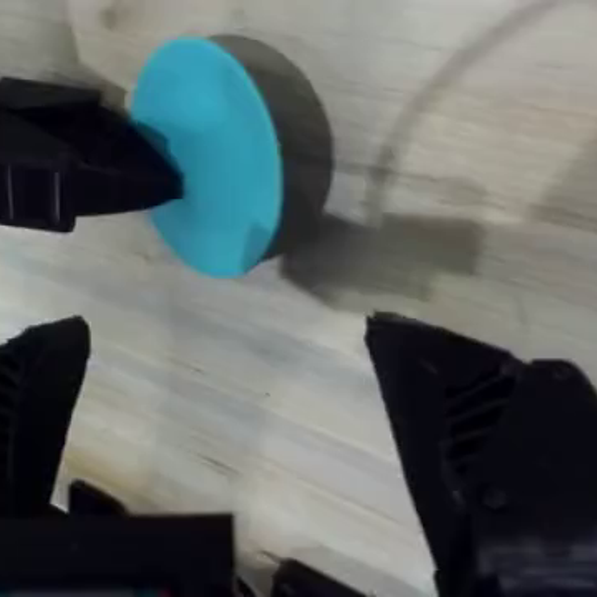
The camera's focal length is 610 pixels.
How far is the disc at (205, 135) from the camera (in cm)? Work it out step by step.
Physical span ≈ 11.1 cm
Endpoints: (187, 39), (233, 276)
Span in the image = sqrt((233 - 187)^2 + (276 - 39)^2) = 241 px
Distance from the camera = focal length * physical span / span in the image = 610 * 11.1 / 241 = 28.1 cm
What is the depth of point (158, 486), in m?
0.42
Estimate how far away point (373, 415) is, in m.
0.32
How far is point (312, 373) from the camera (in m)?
0.33
